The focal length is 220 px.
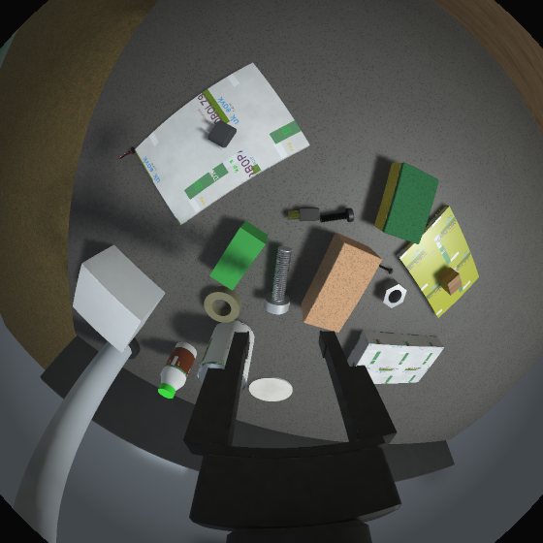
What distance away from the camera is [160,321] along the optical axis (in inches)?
15.12

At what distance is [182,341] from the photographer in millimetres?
402

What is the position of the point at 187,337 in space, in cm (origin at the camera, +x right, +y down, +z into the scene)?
(-16.5, 13.1, 39.6)

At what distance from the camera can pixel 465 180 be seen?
0.23 meters

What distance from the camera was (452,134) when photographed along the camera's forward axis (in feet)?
0.68

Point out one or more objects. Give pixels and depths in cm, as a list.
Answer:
- plug [304, 213]: 27.4 cm
- can [222, 347]: 29.9 cm
- block [239, 255]: 27.2 cm
- box [338, 283]: 27.0 cm
- bolt [281, 271]: 29.2 cm
- nut [396, 296]: 32.2 cm

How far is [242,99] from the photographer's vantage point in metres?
0.21

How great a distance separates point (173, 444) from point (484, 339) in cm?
88.1

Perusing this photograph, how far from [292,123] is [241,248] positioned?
16.9 centimetres

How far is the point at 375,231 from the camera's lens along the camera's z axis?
288mm

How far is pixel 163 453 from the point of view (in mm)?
368

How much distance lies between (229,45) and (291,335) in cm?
47.8

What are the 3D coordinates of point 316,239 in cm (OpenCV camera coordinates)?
(6.3, -4.5, 29.9)

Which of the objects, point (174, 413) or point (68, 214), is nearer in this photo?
point (174, 413)

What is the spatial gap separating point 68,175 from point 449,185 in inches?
72.89

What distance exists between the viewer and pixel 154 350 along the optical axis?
16.73 inches

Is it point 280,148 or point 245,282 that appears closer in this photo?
point 280,148
